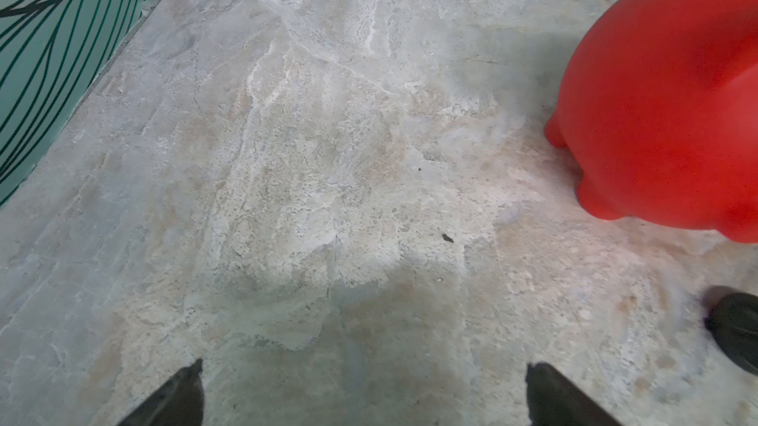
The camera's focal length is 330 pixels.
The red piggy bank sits 5.7 inches from the gripper's fingertips.
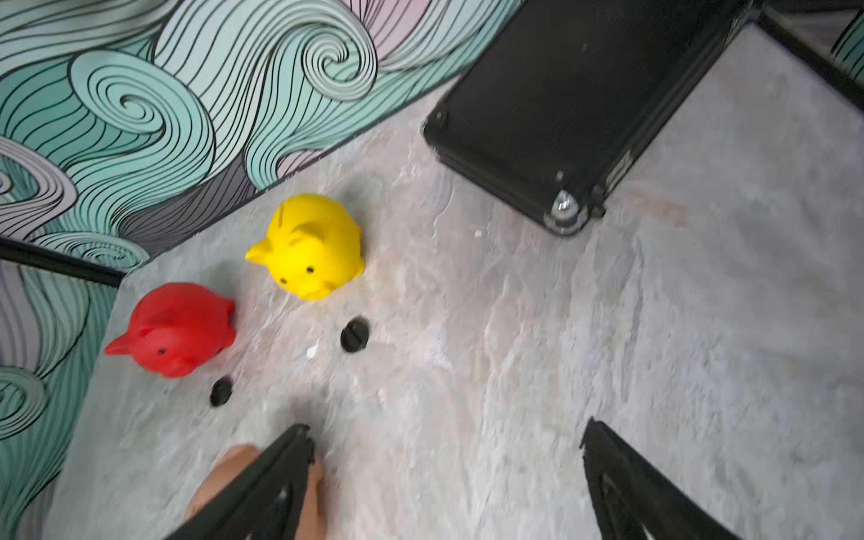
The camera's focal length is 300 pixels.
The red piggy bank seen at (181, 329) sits 17.3 inches from the gripper's fingertips.
